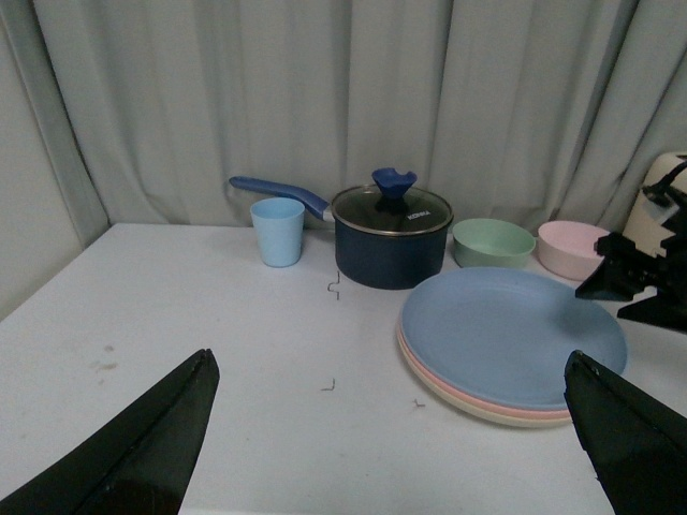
Q1. xyz of the light blue cup relative to the camera, in centimetres, axes x right, y down, z forward.
A1. (-9.3, -4.2, 58.9)

